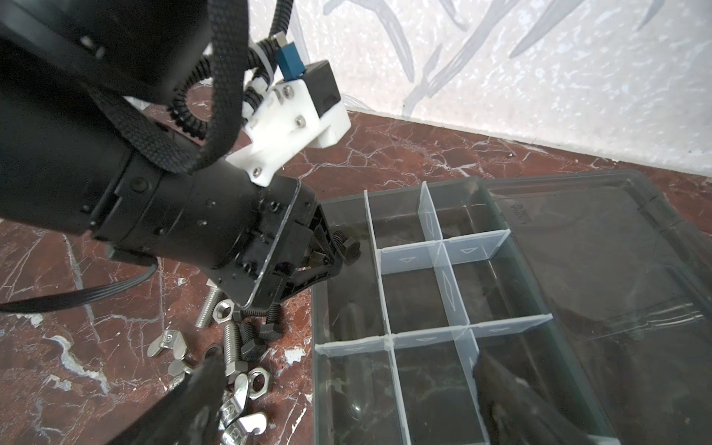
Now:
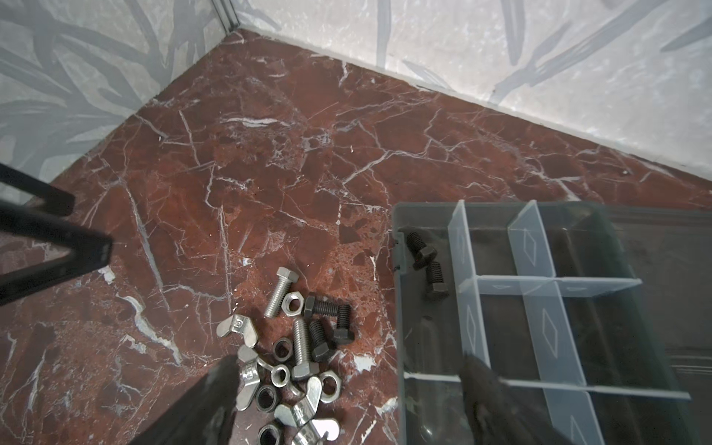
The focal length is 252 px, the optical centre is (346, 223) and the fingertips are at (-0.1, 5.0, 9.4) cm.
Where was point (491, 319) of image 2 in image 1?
[409, 292]
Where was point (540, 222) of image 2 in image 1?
[429, 197]
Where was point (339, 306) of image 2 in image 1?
[268, 305]
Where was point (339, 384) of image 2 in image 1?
[267, 379]
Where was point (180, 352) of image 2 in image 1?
[108, 381]
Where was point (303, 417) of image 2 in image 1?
[230, 416]
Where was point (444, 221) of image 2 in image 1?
[362, 214]
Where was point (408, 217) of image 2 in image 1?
[332, 216]
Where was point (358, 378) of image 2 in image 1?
[288, 371]
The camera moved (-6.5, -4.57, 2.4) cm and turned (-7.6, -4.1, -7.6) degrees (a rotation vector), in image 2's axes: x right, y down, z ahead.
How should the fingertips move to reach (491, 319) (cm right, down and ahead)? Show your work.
In image 1: (409, 292)
Lens distortion: small
Corrected for the turn = (409, 292) rotated by (7.6, 4.1, 7.6) degrees = (419, 267)
Shift in x = 419 - 491 = -72 px
Pixels from centre = 419 - 346 = 73 px
Depth = (focal length × move right - pixels from centre × move ahead) / shift = (252 × (-6.5) - 73 × 2.4) / (-72) = (-1638 - 175.2) / (-72) = -1813.2 / (-72) = 25.2 cm
Right of the camera ≈ 14.6 cm
Down from the camera ≈ 9.0 cm
From the fingertips = (right, down, depth) - fingertips = (14.6, 9.0, 25.2) - (-0.1, 5.0, 9.4) = (14.7, 4.0, 15.8) cm
Between the fingers? no
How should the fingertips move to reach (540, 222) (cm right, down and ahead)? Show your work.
In image 1: (429, 197)
Lens distortion: small
Corrected for the turn = (429, 197) rotated by (7.6, 4.1, 7.6) degrees = (457, 175)
Shift in x = 457 - 540 = -83 px
Pixels from centre = 457 - 346 = 111 px
Depth = (focal length × move right - pixels from centre × move ahead) / shift = (252 × (-6.5) - 111 × 2.4) / (-83) = (-1638 - 266.4) / (-83) = -1904.4 / (-83) = 22.9 cm
Right of the camera = (x - centre x) × depth / focal length = (540 - 346) × 22.9 / 252 = 17.6 cm
Down from the camera = (y - centre y) × depth / focal length = (222 - 223) × 22.9 / 252 = -0.1 cm
From the fingertips = (right, down, depth) - fingertips = (17.6, -0.1, 22.9) - (-0.1, 5.0, 9.4) = (17.7, -5.1, 13.5) cm
Between the fingers? no
